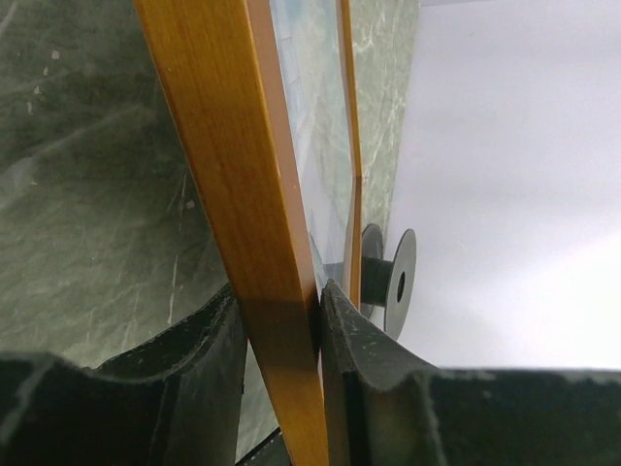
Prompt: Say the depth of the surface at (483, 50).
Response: The camera is 0.82m from the surface at (483, 50).

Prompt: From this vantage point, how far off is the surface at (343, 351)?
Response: 0.08m.

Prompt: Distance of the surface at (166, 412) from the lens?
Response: 0.05m.

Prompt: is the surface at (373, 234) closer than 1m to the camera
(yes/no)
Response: yes

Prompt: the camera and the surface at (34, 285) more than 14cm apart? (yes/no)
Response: yes

